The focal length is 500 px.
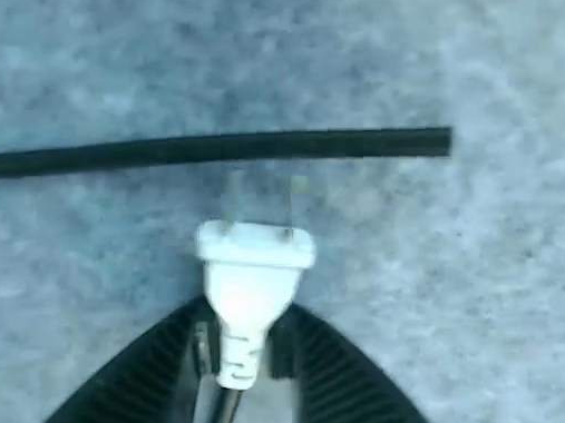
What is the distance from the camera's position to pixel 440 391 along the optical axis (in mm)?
144

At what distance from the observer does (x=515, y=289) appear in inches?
5.23

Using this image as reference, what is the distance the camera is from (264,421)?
5.95 inches

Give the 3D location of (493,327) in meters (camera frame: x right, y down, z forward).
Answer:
(0.056, 0.031, 0.137)

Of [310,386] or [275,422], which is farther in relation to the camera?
[275,422]

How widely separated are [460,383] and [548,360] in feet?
0.08

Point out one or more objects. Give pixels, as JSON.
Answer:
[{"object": "small white moulded-plastic two-prong plug", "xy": [254, 262]}]

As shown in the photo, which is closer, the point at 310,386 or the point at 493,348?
the point at 310,386

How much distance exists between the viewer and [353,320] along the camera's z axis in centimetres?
13.7

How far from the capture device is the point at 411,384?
143 millimetres

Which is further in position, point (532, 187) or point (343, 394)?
point (532, 187)

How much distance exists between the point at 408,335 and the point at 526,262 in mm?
36

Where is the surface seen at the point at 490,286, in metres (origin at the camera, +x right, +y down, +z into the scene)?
(0.054, 0.020, 0.133)

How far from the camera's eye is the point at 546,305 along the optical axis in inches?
5.30

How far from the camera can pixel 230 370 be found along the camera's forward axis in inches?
4.76

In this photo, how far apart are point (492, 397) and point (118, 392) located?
0.346 feet

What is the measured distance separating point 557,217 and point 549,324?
3.0cm

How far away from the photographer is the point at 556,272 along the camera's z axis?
0.13 metres
